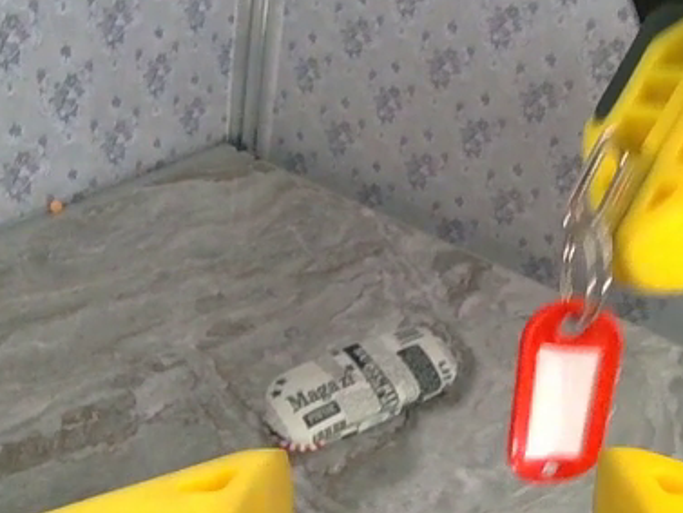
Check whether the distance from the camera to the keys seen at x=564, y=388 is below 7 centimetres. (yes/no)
No.
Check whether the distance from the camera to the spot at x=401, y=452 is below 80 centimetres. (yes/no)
Yes.
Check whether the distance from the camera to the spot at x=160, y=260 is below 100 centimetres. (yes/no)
Yes.
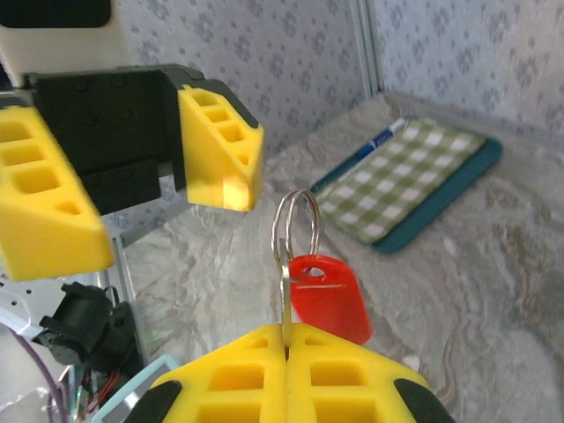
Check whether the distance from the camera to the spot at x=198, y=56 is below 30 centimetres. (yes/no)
No.
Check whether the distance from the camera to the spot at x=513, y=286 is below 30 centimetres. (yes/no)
No.
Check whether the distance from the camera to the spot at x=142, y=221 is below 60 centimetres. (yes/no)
No.
